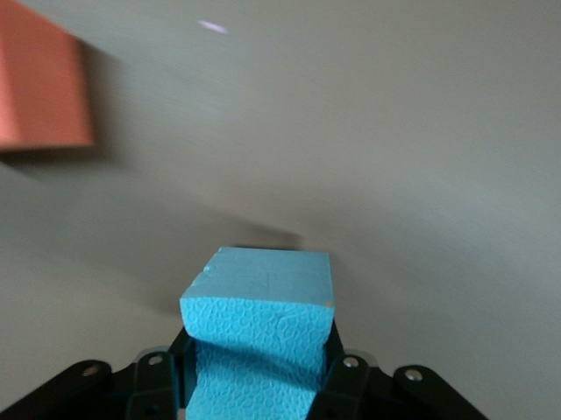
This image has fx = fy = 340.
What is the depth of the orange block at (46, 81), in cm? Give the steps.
Actual size ≈ 6.1 cm
Opposite edges: (46, 20), (46, 147)
Size in the image = 147 − 20 = 127 px
Depth = focal length × actual size ÷ size in the image = 340 × 6.1 ÷ 127 = 16.3 cm
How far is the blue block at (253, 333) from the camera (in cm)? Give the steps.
Actual size ≈ 5.5 cm
Opposite edges: (189, 333), (329, 333)
Size in the image = 329 − 189 = 140 px
Depth = focal length × actual size ÷ size in the image = 340 × 5.5 ÷ 140 = 13.4 cm
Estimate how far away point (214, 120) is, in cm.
19.2
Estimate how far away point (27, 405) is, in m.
0.090
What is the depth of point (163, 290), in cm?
21.1
